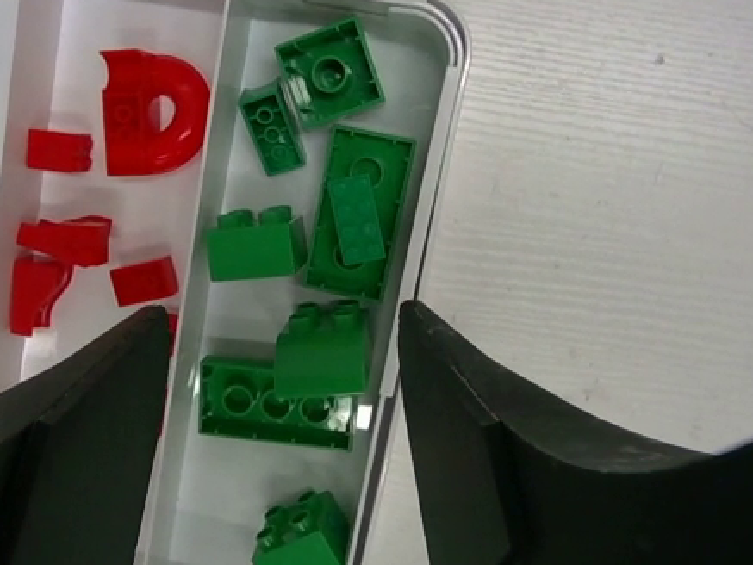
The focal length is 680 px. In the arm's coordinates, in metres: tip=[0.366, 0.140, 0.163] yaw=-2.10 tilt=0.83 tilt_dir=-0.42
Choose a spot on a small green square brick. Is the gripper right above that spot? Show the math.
Small green square brick: at (324, 347)
Spot straight below the gripper: (331, 264)
Gap right in the image: about 0.000 m
Gap up in the image: about -0.026 m
Image right, in the arm's axes = (cos(yaw), sin(yaw)) = (cos(-2.10), sin(-2.10)) = (-0.505, -0.863)
Image up, in the arm's axes = (-sin(yaw), cos(yaw)) = (0.863, -0.505)
Move = gap right * image right + gap up * image up = 0.000 * (-0.505, -0.863) + (-0.026) * (0.863, -0.505) = (-0.022, 0.013) m
New position = tip + move = (0.366, 0.140) + (-0.022, 0.013) = (0.344, 0.153) m
Distance to move = sqrt((-0.022)^2 + 0.013^2) = 0.026 m
Lined up (within 0.02 m)? 0.026 >= 0.02, so no
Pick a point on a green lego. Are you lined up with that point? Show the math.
Green lego: at (300, 548)
Spot straight below the gripper: (331, 264)
Gap right in the image: about -0.012 m
Gap up in the image: about -0.109 m
Image right, in the arm's axes = (cos(yaw), sin(yaw)) = (cos(-2.10), sin(-2.10)) = (-0.505, -0.863)
Image up, in the arm's axes = (-sin(yaw), cos(yaw)) = (0.863, -0.505)
Move = gap right * image right + gap up * image up = -0.012 * (-0.505, -0.863) + (-0.109) * (0.863, -0.505) = (-0.088, 0.065) m
New position = tip + move = (0.366, 0.140) + (-0.088, 0.065) = (0.278, 0.205) m
Distance to move = sqrt((-0.088)^2 + 0.065^2) = 0.109 m
Lined up (within 0.02 m)? 0.109 >= 0.02, so no
